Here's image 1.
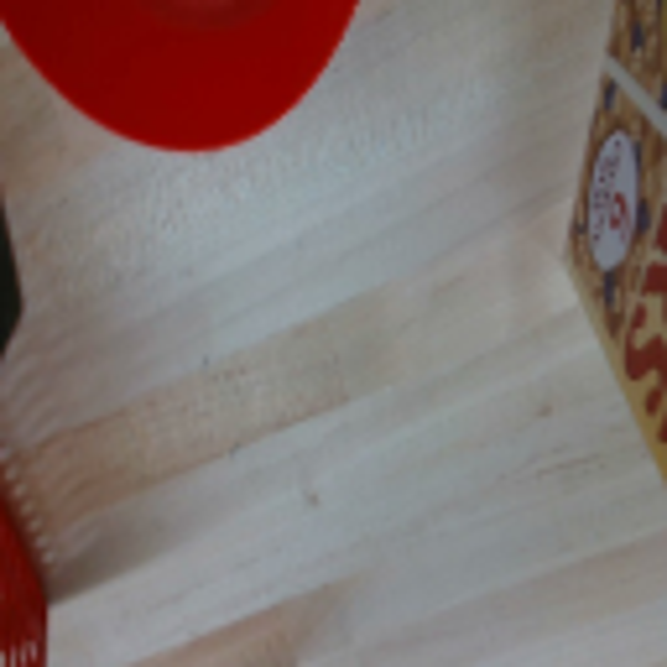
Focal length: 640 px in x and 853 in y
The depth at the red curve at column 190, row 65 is 0.19 meters.
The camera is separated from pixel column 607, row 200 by 0.22 meters.
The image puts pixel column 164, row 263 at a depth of 0.25 meters.
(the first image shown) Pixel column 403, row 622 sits 0.33 meters from the camera.
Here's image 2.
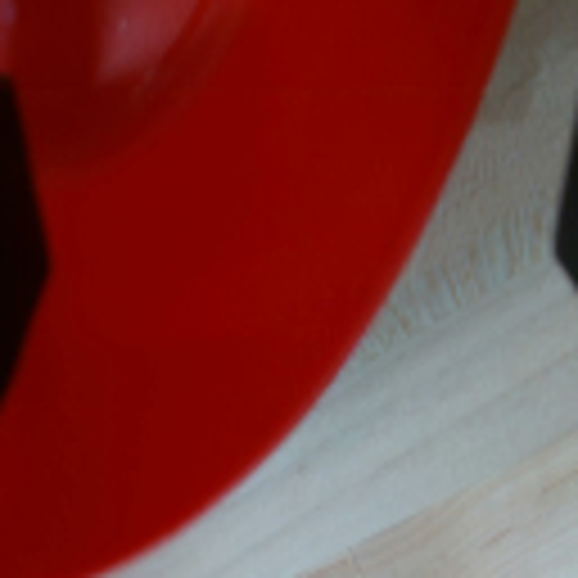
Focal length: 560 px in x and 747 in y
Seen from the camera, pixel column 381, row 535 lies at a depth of 0.13 meters.
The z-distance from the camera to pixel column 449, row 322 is 0.10 meters.
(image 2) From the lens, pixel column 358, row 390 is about 0.11 meters away.
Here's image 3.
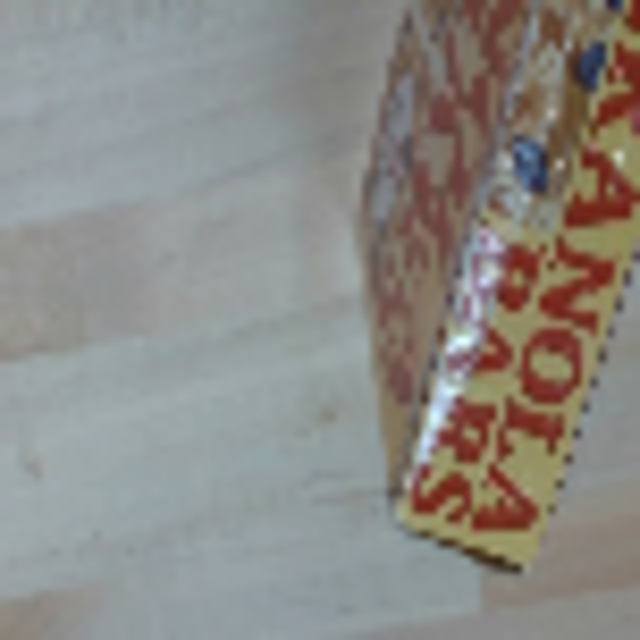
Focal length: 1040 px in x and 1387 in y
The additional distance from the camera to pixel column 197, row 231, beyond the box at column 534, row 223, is 0.12 meters.
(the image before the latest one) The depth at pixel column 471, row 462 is 0.12 meters.
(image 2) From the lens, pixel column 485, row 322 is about 0.10 meters away.
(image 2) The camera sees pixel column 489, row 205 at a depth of 0.09 meters.
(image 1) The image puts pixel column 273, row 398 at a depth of 0.27 meters.
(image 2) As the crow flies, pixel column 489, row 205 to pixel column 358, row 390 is 0.04 meters.
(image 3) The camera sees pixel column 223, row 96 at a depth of 0.33 meters.
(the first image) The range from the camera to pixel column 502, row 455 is 0.29 meters.
